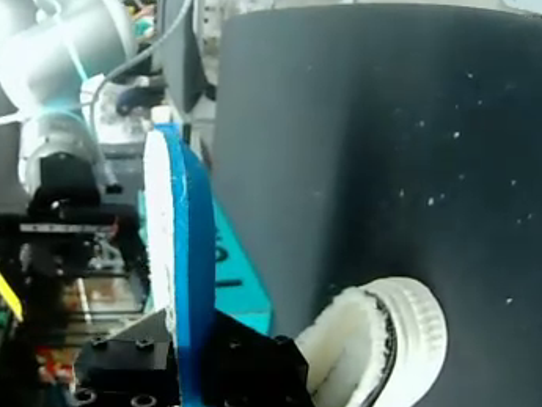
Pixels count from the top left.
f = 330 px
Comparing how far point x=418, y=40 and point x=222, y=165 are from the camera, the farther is point x=222, y=165.
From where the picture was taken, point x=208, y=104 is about 1276 mm away.
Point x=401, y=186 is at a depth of 207 mm.
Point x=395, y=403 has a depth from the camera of 168 mm.
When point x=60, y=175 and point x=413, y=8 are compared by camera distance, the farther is point x=60, y=175.
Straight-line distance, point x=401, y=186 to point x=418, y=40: 93 mm.
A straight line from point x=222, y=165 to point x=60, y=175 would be 377 mm long.
